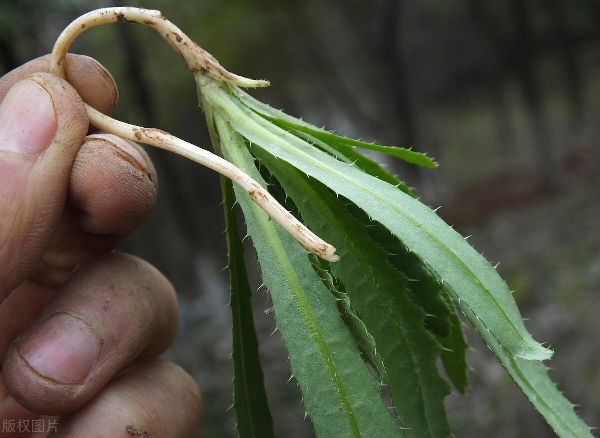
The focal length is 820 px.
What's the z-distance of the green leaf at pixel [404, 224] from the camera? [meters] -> approximately 0.120 meters
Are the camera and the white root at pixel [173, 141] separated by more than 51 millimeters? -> yep
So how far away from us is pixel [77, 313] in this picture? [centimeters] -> approximately 12.9 centimeters
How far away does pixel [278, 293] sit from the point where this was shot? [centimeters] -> approximately 12.1 centimeters
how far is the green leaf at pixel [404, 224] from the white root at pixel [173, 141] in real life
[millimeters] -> approximately 37 millimeters
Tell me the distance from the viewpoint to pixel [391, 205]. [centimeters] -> approximately 12.2 centimeters
